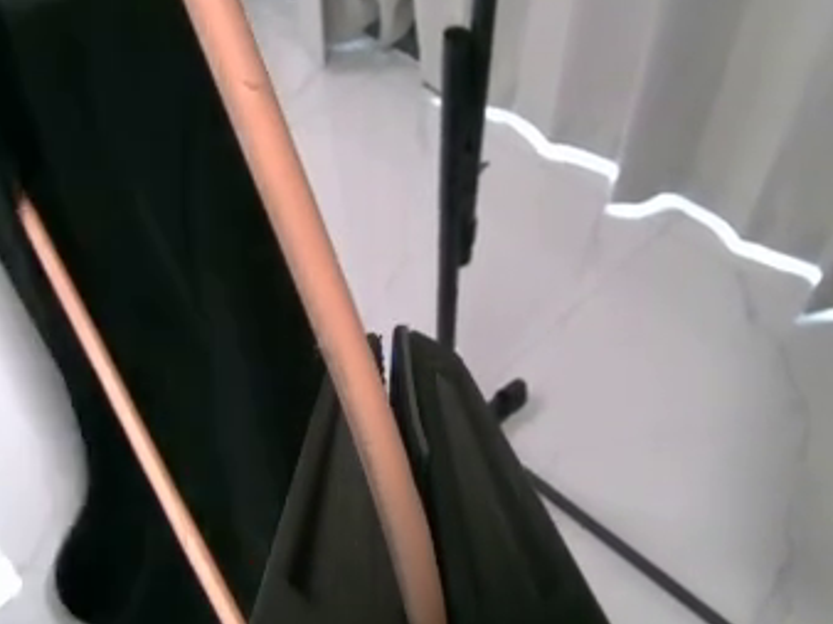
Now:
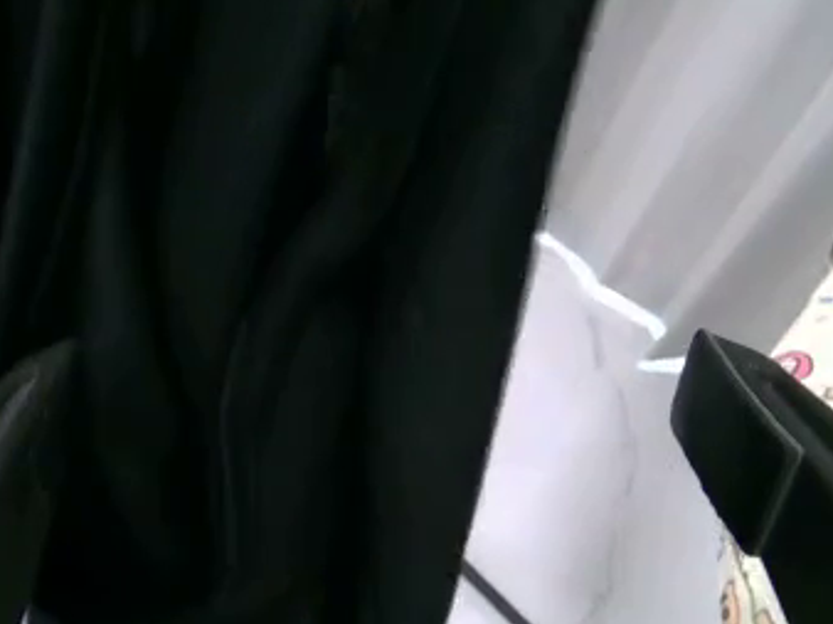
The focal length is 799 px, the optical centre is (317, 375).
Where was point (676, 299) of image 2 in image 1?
[827, 240]
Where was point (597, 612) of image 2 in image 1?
[780, 589]
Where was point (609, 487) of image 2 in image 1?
[777, 451]
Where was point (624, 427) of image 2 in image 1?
[786, 386]
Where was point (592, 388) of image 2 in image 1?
[744, 350]
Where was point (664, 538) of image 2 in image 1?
out of view
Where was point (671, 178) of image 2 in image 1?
[796, 115]
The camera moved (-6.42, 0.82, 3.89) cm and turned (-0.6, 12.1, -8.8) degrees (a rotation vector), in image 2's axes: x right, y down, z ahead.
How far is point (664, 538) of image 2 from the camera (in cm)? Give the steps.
Match in image 1: out of view, so can't triangulate
Depth ≈ 127.8 cm
